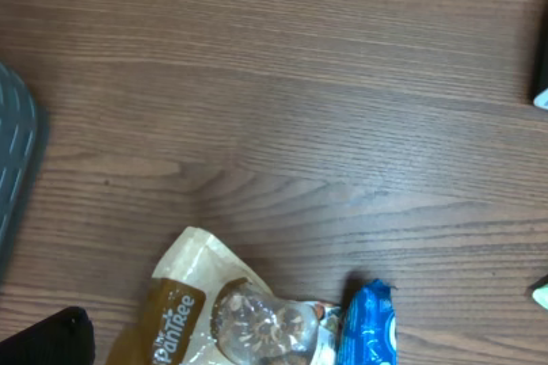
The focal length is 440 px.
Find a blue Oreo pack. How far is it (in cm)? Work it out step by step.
Pixel: (366, 350)
Opposite edges: (338, 350), (395, 350)
Size in pixels = 395 − 338 = 57 px
Physical size ≈ 4.6 cm
Depth = focal length × physical size / size in pixels = 440 × 4.6 / 57 = 35.5 cm
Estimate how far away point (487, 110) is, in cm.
41.1
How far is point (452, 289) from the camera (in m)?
0.40
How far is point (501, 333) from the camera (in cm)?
40.0
